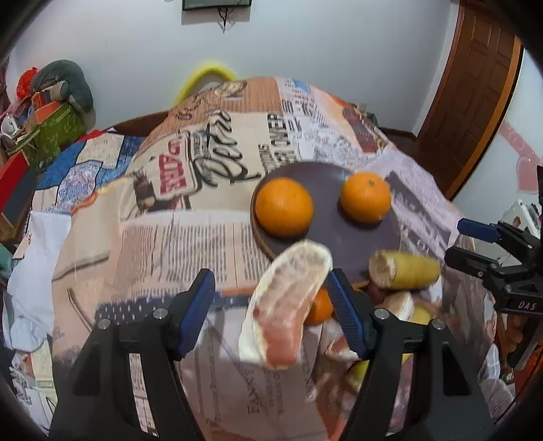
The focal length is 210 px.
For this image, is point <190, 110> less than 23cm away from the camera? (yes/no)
No
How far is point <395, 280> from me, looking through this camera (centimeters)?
16.0cm
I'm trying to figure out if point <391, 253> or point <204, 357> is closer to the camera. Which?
Point <204, 357>
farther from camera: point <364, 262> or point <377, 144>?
Point <377, 144>
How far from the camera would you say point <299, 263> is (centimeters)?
17.4cm
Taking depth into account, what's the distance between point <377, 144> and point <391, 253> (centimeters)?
36.5cm
